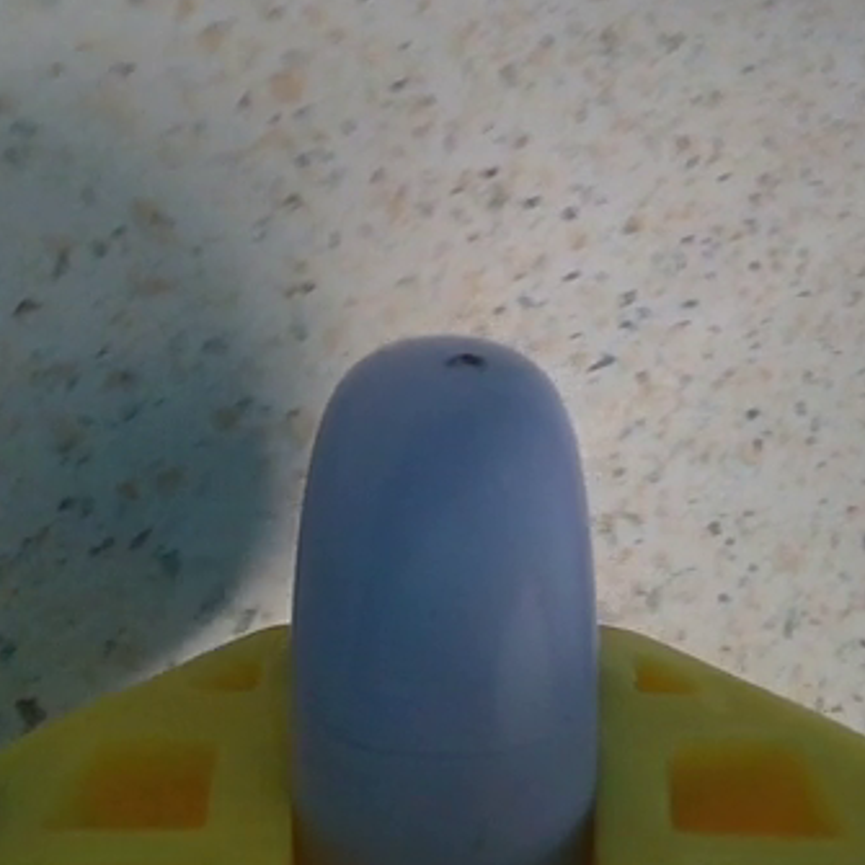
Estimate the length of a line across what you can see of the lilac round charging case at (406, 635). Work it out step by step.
Real size ≈ 2.1 cm
Edge pixels: (293, 635), (597, 635)
Size in pixels = 597 - 293 = 304 px
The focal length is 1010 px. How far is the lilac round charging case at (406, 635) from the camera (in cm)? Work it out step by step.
Distance from the camera = focal length × real size / size in pixels = 1010 × 2.1 / 304 = 7.0 cm
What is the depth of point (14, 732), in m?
0.099
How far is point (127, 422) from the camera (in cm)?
10.7
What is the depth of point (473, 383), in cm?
7.2
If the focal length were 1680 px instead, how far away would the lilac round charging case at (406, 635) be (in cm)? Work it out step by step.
Distance from the camera = focal length × real size / size in pixels = 1680 × 2.1 / 304 = 11.6 cm
